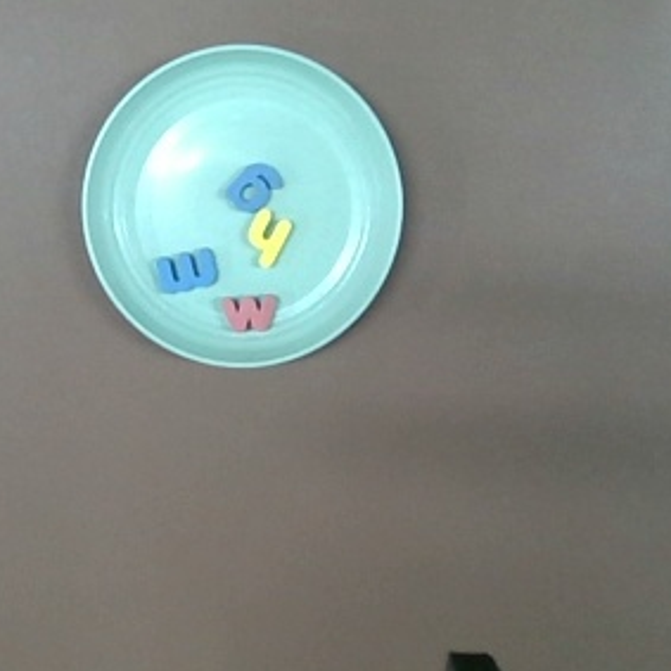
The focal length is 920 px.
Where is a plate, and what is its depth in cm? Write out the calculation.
Position in the image: (240, 202)
Endpoints: (243, 46), (243, 366)
Apparent size = 366 - 46 = 320 px
Real size ≈ 19.9 cm
Distance from the camera = focal length · real size / apparent size = 920 · 19.9 / 320 = 57.2 cm
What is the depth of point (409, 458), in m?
0.623
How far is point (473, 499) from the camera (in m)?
0.627
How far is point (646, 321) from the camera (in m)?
0.603
